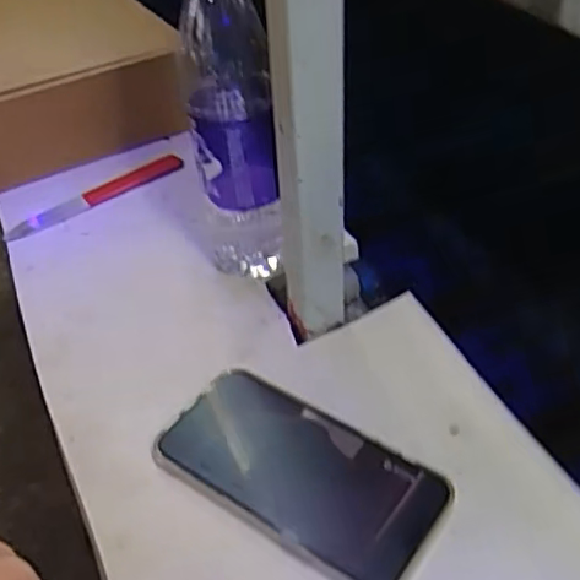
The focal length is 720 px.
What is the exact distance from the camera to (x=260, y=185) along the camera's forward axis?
499mm

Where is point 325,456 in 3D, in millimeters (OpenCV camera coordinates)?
(21, 96, 414)

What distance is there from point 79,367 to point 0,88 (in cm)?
28.5

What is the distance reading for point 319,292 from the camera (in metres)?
0.48

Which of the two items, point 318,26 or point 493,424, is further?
point 493,424

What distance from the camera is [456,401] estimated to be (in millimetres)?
441

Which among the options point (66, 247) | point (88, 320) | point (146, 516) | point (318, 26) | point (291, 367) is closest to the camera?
point (318, 26)

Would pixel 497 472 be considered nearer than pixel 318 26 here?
No

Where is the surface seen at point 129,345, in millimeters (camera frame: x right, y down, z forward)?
(-111, 38, 498)

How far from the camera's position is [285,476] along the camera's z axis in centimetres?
40.5

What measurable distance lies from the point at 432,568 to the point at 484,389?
0.411 feet

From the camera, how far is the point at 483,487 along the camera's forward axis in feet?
1.31

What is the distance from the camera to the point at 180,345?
0.49 metres

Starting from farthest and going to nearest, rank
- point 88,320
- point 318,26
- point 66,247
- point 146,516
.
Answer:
point 66,247 > point 88,320 > point 146,516 > point 318,26

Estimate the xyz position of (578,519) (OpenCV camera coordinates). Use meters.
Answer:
(0.154, 0.122, 0.382)

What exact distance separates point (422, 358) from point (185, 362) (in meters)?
0.15

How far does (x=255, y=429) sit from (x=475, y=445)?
0.13 m

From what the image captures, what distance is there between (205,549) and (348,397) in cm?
12.4

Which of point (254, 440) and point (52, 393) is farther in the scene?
point (52, 393)

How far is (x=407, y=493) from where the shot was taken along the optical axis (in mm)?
390

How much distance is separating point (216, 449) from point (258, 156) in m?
0.20

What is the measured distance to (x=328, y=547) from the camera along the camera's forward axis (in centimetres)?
36.9

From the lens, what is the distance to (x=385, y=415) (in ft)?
1.42
